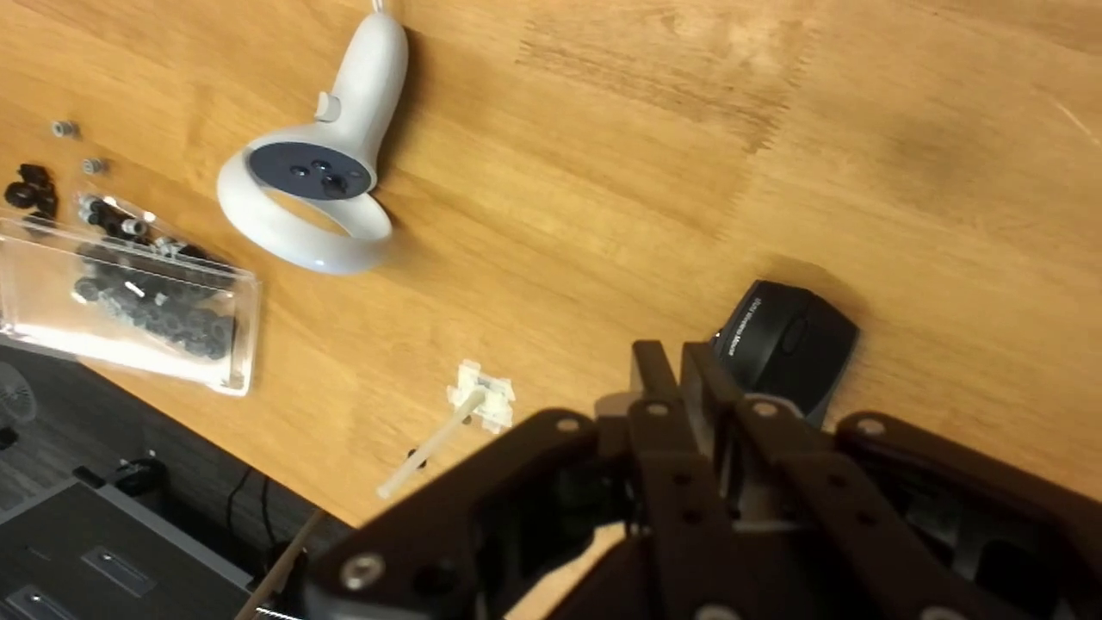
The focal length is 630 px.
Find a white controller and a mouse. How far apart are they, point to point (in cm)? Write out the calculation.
White controller: at (312, 160), depth ≈ 35.6 cm
Mouse: at (786, 338), depth ≈ 30.7 cm
Difference across the image ≈ 26.8 cm
Depth difference = 35.6 - 30.7 = 4.9 cm
Distance = sqrt(difference across the image^2 + depth difference^2) = sqrt(26.8^2 + 4.9^2) = 27.2 cm
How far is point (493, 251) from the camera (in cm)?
37.7
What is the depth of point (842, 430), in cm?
12.2
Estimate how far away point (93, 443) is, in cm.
219.6
